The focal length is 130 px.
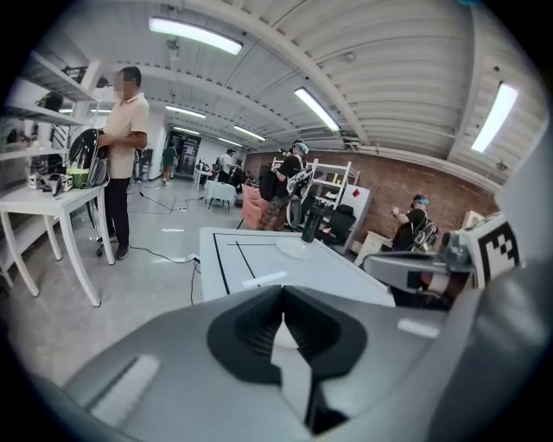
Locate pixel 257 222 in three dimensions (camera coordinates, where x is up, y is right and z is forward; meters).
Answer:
(-0.026, -0.370, 2.000)

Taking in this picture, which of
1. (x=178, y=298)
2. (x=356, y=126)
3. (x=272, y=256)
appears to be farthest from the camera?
(x=356, y=126)

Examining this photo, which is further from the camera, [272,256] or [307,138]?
[307,138]

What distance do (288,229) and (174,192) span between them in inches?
145.09

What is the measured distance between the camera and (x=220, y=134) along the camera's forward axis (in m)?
4.735

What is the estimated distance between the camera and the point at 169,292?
82.4 centimetres

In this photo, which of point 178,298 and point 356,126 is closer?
point 178,298

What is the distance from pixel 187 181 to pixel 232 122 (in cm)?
337.4

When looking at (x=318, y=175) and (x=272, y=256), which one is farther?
(x=318, y=175)

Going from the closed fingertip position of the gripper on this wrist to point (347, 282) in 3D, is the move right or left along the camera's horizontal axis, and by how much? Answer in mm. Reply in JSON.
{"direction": "right", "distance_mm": 220}

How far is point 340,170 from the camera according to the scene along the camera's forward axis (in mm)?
2828

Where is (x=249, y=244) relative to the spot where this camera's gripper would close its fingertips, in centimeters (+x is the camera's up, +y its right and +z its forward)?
(-3.5, -12.3, 35.3)

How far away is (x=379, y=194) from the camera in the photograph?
2.569 meters

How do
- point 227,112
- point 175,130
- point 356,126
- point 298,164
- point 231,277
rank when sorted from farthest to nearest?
point 175,130 > point 227,112 > point 356,126 > point 298,164 > point 231,277

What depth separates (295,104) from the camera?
2322 millimetres

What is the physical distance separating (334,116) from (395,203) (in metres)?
2.312

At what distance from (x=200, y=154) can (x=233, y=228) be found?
4.911m

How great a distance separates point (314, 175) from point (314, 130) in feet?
4.382

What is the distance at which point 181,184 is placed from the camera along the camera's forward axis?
458.0cm

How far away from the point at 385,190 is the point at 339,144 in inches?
64.93

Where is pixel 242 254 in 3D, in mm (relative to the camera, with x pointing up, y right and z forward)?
(-106, -121, 394)

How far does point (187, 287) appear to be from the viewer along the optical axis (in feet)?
3.104

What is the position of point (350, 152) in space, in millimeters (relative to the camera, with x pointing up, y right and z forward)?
(1876, 1901, 3090)

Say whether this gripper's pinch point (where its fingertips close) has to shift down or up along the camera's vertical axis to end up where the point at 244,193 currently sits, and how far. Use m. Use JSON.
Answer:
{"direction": "up", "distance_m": 0.513}

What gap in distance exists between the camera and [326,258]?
0.531 m

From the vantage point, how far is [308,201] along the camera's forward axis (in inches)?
115.04

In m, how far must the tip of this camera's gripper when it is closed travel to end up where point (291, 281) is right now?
0.256
